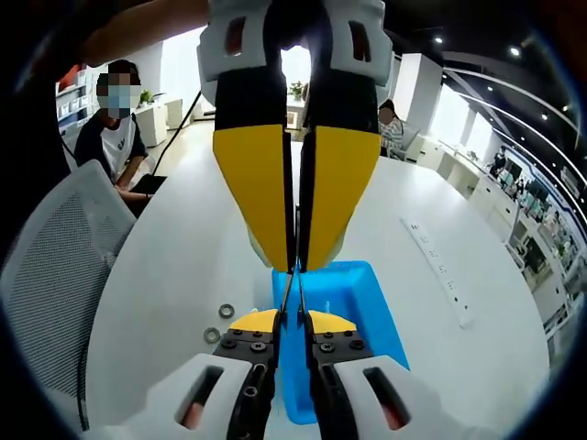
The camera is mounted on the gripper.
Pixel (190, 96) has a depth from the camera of 3.139 m.
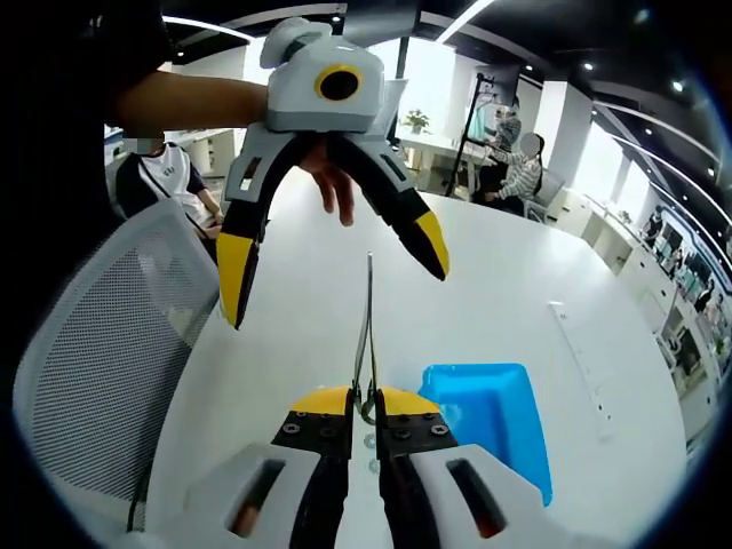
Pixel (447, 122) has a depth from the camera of 3.102 m.
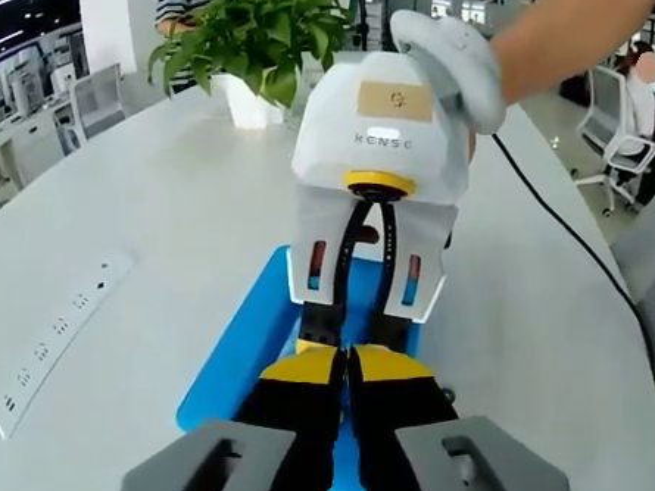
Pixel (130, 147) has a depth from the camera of 0.599 m.
